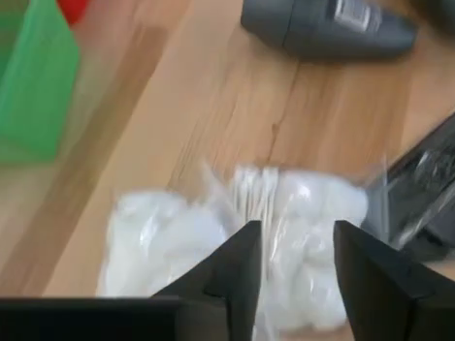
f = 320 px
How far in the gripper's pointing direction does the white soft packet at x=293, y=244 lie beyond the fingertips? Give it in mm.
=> 40 mm
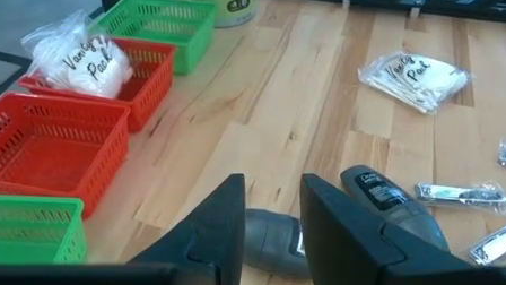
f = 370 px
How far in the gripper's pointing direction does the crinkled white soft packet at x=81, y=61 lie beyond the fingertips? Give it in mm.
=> 315 mm
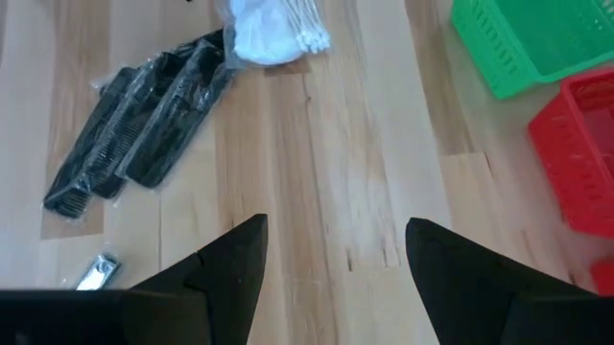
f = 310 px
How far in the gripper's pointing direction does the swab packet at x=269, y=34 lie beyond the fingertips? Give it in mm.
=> 177 mm
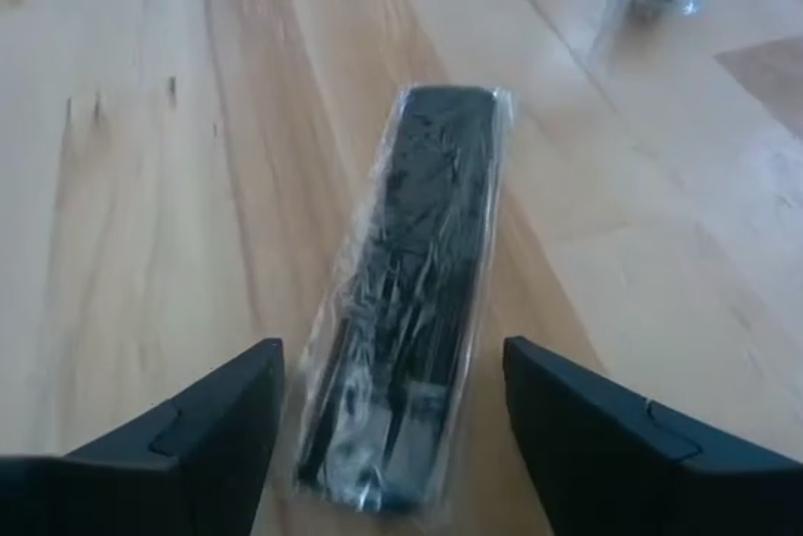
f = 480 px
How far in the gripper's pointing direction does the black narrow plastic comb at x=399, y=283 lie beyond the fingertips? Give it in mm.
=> 12 mm
